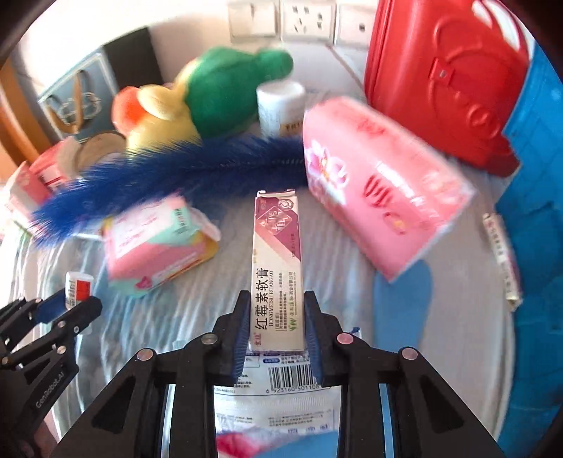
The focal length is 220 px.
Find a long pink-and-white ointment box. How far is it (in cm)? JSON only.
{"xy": [276, 301], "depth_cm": 11.3}
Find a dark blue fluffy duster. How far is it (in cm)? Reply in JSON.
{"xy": [215, 169], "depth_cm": 17.0}
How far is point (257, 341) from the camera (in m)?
0.106
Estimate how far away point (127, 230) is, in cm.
13.5
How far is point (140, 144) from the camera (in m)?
0.153
